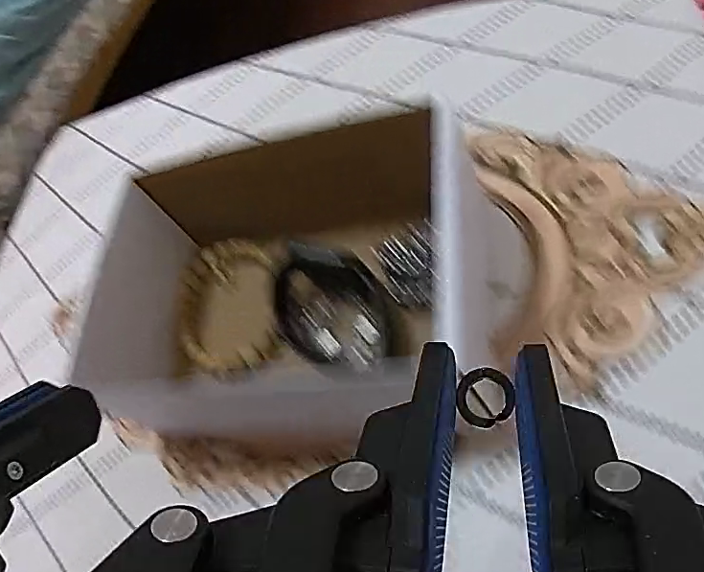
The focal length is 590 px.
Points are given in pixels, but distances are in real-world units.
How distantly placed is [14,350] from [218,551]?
15.57 inches

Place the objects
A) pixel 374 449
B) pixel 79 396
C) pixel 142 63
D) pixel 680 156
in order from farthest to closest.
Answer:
pixel 142 63 > pixel 680 156 > pixel 79 396 > pixel 374 449

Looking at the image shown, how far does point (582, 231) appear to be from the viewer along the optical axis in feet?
0.848

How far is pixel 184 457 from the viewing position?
288 millimetres

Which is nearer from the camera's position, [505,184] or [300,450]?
[300,450]

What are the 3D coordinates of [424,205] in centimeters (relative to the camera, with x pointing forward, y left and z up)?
(29.3, -3.6, 4.0)

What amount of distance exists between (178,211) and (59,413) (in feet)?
0.592

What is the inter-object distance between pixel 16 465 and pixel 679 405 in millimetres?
230

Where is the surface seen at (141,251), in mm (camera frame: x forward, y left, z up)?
(305, 114, 15)

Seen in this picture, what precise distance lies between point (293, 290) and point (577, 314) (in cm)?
13.9

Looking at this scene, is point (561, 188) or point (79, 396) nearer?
point (79, 396)

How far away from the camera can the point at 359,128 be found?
25.5 cm

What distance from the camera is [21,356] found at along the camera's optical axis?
1.254 feet

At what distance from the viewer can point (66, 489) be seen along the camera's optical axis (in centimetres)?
31.0

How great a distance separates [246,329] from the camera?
0.308 m

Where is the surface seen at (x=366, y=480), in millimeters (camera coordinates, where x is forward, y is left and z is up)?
(78, -1, -26)

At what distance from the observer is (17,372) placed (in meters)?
0.377

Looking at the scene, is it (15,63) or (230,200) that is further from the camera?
(15,63)

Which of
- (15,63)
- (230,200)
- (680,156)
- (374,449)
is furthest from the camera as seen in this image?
(15,63)

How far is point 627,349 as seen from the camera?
8.83 inches

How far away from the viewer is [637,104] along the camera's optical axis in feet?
0.917

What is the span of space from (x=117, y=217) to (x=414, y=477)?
0.834 ft

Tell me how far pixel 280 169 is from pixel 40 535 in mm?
264
